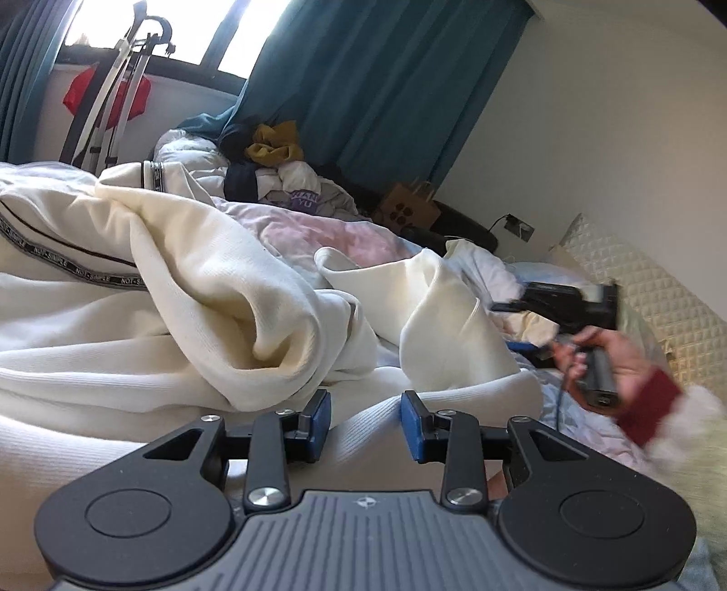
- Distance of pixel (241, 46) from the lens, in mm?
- 1187 millimeters
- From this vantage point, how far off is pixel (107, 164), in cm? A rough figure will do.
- 87 centimeters
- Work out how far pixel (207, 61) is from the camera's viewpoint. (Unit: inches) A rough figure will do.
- 45 inches
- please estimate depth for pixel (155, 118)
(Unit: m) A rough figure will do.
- 1.07 meters
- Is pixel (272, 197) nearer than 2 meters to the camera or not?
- yes
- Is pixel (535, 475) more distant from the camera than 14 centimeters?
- no
